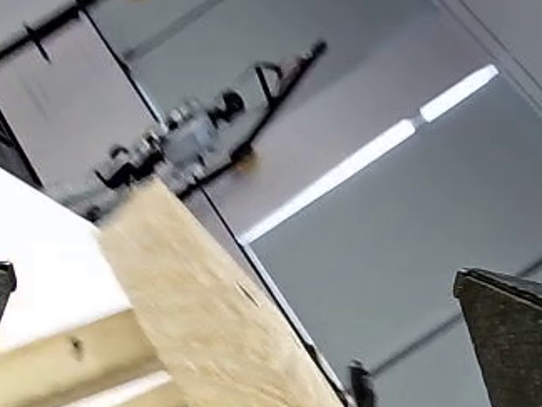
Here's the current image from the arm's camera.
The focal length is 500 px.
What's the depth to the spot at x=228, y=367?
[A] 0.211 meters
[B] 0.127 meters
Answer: [B] 0.127 meters
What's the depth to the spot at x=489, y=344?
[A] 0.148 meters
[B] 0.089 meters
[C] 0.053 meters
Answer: [B] 0.089 meters
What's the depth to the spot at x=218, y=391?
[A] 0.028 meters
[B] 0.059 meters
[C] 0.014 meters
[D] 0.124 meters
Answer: [D] 0.124 meters
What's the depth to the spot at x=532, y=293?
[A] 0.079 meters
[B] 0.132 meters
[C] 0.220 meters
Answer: [A] 0.079 meters
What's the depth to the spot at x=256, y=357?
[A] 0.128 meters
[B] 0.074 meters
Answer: [A] 0.128 meters
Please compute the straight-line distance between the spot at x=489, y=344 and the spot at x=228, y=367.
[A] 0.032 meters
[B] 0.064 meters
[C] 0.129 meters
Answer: [B] 0.064 meters
